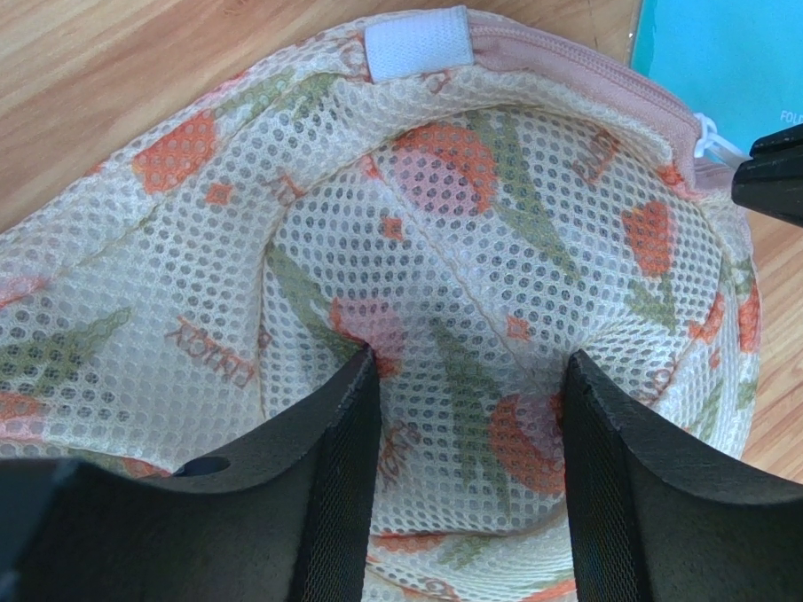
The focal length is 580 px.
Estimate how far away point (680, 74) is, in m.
0.170
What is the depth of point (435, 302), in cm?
13.1
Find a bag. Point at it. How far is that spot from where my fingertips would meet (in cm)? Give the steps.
Where the fingertips would meet: pixel (473, 362), depth ≈ 14.9 cm
Bag: pixel (435, 192), depth ≈ 13.2 cm
Ahead = object depth - fingertip depth = 13.2 - 14.9 = -1.7 cm
Right of the fingertips ≈ -0.9 cm
Down from the fingertips ≈ -4.1 cm
Total distance = sqrt(ahead^2 + right^2 + down^2) = sqrt((-1.7)^2 + (-0.9)^2 + (-4.1)^2) = 4.5 cm
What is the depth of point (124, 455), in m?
0.126
